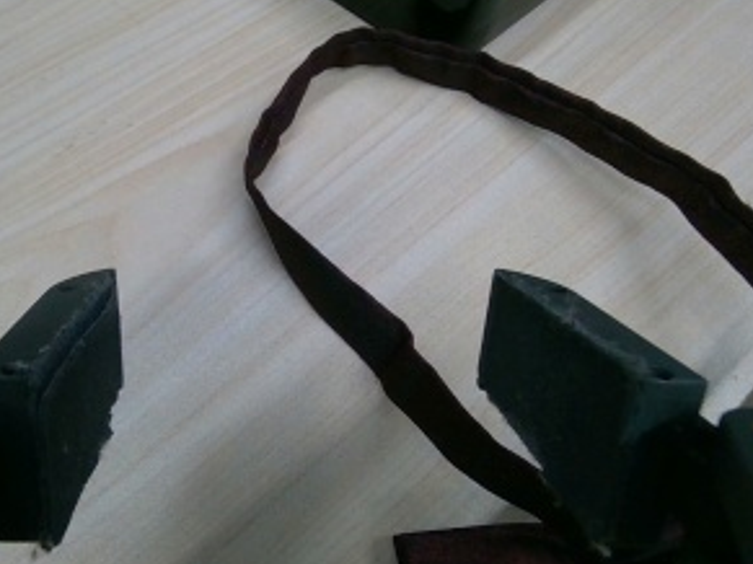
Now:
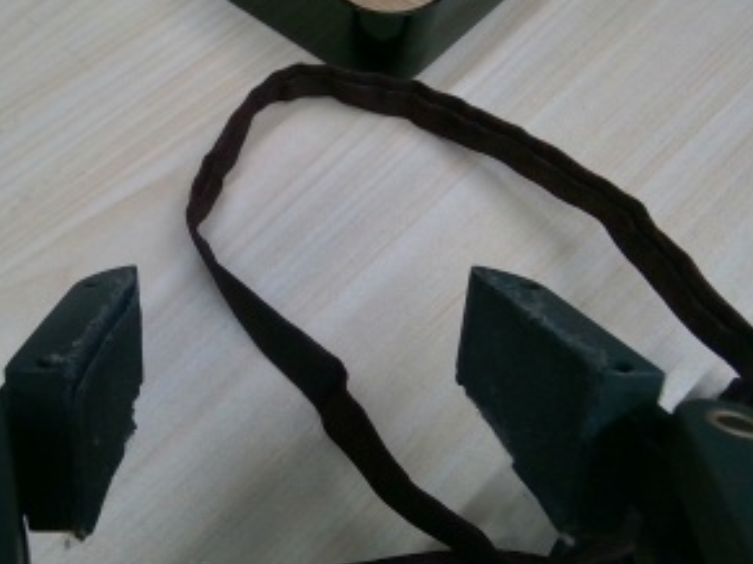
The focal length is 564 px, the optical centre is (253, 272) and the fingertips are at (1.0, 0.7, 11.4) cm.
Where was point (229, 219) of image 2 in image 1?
[283, 179]
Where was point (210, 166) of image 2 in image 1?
[269, 122]
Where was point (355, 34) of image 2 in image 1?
[420, 4]
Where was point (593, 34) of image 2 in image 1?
[656, 24]
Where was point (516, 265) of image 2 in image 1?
[579, 242]
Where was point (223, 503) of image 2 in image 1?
[274, 464]
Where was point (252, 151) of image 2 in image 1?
[307, 113]
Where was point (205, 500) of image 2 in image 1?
[255, 461]
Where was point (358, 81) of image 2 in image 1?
[421, 50]
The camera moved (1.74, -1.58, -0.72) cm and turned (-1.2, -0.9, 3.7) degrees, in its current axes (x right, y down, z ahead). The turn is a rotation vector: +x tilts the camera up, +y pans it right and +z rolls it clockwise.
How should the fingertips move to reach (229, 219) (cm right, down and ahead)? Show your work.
Same point in image 1: (283, 179)
Lens distortion: small
Without the rotation = (283, 179) rotated by (1.2, 0.9, -3.7) degrees = (286, 165)
Shift in x = 286 − 229 = 57 px
Pixels from centre = 286 − 253 = 33 px
Depth = (focal length × move right − pixels from centre × move ahead) ÷ shift = (564 × 1.74 − 33 × (-0.72)) ÷ 57 = (981.36 − (-23.76)) ÷ 57 = 1005.12 ÷ 57 = 17.6 cm
Right of the camera = (x − centre x) × depth ÷ focal length = (229 − 253) × 17.6 ÷ 564 = -0.7 cm
Down from the camera = (y − centre y) × depth ÷ focal length = (219 − 272) × 17.6 ÷ 564 = -1.7 cm
Offset = (right, down, depth) − fingertips = (-0.7, -1.7, 17.6) − (1.0, 0.7, 11.4) = (-1.7, -2.4, 6.2) cm
Between the fingers? no
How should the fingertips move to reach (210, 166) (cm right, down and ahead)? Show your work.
Same point in image 1: (269, 122)
Lens distortion: small
Without the rotation = (269, 122) rotated by (1.2, 0.9, -3.7) degrees = (268, 108)
Shift in x = 268 − 210 = 58 px
Pixels from centre = 268 − 253 = 15 px
Depth = (focal length × move right − pixels from centre × move ahead) ÷ shift = (564 × 1.74 − 15 × (-0.72)) ÷ 58 = (981.36 − (-10.8)) ÷ 58 = 992.16 ÷ 58 = 17.1 cm
Right of the camera = (x − centre x) × depth ÷ focal length = (210 − 253) × 17.1 ÷ 564 = -1.3 cm
Down from the camera = (y − centre y) × depth ÷ focal length = (166 − 272) × 17.1 ÷ 564 = -3.2 cm
Offset = (right, down, depth) − fingertips = (-1.3, -3.2, 17.1) − (1.0, 0.7, 11.4) = (-2.3, -3.9, 5.7) cm
Between the fingers? no
